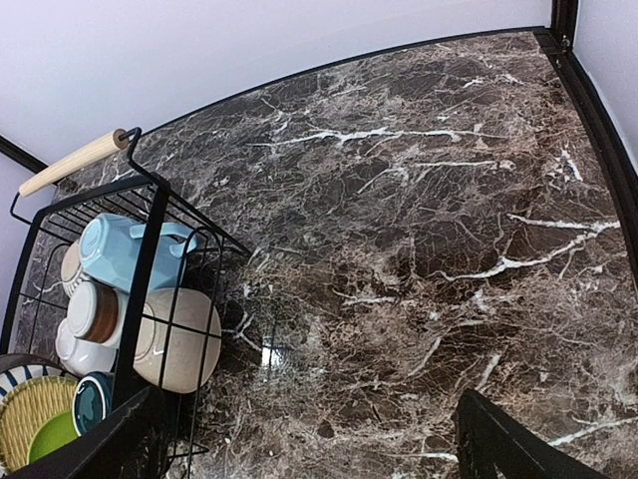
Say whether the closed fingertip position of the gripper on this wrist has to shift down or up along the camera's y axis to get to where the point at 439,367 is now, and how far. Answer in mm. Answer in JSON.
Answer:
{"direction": "down", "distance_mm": 54}

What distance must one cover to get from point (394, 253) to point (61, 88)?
0.676 m

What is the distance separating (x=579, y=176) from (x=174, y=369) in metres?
0.430

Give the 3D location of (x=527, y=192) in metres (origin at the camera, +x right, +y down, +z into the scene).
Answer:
(0.207, -0.046, 0.277)

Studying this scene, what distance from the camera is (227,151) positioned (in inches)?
18.52

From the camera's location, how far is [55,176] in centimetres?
28.3

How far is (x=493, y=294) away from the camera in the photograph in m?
0.261

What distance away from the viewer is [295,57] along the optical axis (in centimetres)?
47.4

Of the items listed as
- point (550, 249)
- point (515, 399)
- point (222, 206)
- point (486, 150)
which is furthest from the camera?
point (222, 206)

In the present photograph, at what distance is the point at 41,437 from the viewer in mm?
250

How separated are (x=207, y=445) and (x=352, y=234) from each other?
0.275 meters

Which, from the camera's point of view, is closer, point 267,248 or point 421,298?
point 421,298

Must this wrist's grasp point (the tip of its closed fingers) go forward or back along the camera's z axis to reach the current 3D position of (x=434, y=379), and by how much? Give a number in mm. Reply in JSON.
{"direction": "forward", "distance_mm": 162}

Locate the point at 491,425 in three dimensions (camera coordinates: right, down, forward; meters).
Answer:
(0.047, 0.048, 0.071)

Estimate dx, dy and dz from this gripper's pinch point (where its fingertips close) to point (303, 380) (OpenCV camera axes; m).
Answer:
(-0.006, 0.079, 0.209)

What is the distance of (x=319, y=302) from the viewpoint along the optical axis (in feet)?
1.070

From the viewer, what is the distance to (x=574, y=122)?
10.89 inches

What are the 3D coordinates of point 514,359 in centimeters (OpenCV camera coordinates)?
(16.7, 9.7, 23.3)

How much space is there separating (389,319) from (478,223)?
0.122 metres

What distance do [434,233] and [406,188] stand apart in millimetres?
58

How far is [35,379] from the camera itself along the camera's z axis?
0.292 metres

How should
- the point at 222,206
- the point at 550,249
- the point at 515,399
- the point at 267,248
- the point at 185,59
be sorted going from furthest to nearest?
the point at 185,59 > the point at 222,206 > the point at 267,248 > the point at 550,249 > the point at 515,399

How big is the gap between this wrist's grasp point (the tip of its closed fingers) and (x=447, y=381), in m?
0.204

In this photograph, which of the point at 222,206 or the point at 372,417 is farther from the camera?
the point at 222,206

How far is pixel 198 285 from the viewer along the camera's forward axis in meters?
0.398

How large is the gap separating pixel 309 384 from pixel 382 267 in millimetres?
128

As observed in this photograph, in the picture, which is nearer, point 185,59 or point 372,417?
point 372,417
